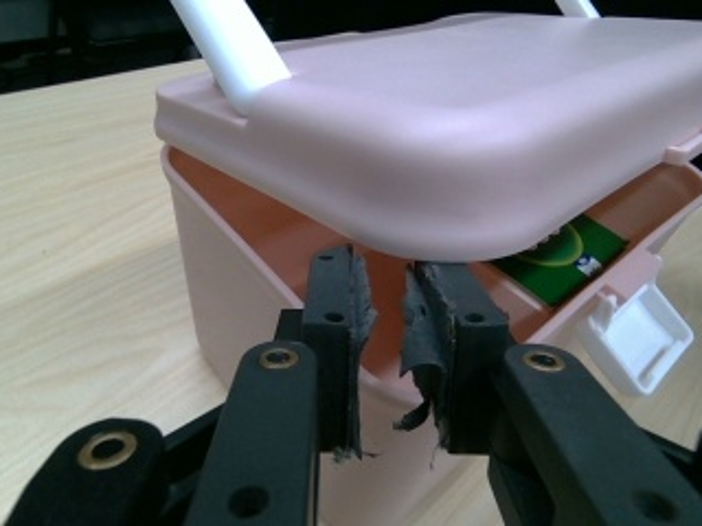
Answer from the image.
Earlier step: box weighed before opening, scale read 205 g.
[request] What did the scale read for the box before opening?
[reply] 205 g
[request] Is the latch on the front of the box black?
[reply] No, it's white.
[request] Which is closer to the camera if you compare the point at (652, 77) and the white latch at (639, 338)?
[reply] the point at (652, 77)
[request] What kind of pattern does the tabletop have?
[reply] Light wood grain
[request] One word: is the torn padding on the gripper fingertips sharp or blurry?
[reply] Sharp
